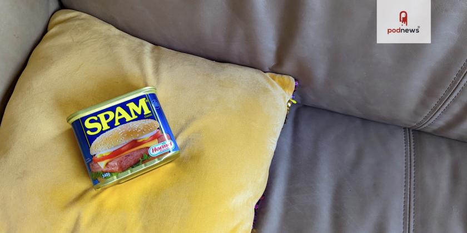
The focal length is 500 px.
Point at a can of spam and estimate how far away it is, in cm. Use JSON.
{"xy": [123, 137], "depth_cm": 53.1}
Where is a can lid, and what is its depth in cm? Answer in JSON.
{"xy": [109, 102], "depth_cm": 54.0}
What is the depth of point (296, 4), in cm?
57.6
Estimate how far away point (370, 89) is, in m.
0.63
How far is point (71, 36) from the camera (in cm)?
62.4
